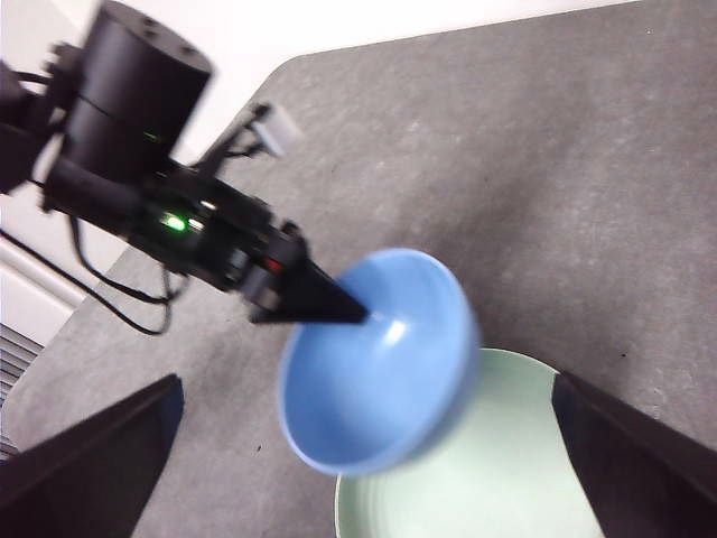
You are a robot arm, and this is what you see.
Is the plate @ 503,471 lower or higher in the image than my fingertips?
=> lower
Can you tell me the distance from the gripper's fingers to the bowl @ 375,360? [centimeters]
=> 23.5 centimeters
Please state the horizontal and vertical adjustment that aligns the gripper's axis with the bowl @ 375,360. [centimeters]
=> right 0.5 centimeters, down 11.7 centimeters
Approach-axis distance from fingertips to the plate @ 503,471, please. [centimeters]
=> 17.2 centimeters
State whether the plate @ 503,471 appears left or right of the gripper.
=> right
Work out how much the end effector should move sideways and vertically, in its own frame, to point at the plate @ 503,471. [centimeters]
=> right 9.4 centimeters, down 18.7 centimeters
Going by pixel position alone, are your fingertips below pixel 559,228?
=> yes
